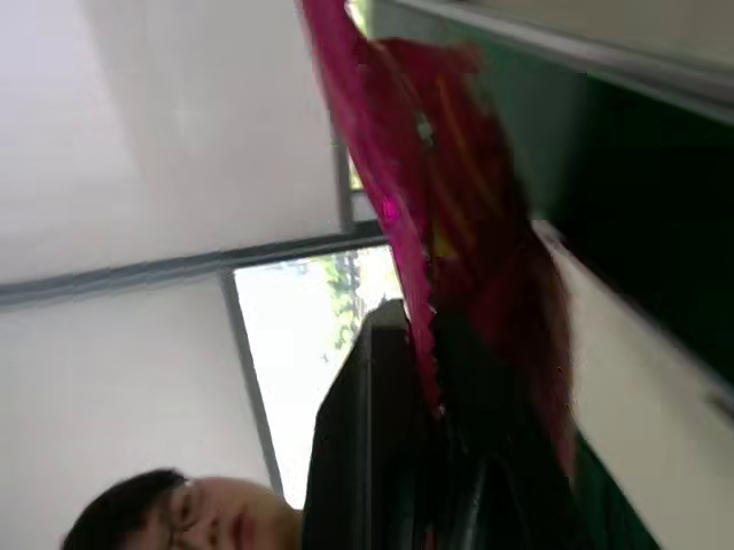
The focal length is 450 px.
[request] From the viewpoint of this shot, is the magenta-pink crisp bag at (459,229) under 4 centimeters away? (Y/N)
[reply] N
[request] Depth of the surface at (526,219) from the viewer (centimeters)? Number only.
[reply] 13.3
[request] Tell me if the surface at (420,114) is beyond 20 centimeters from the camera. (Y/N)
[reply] N
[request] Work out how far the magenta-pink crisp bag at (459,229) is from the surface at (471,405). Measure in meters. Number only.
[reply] 0.048
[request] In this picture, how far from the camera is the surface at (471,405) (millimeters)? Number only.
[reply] 63
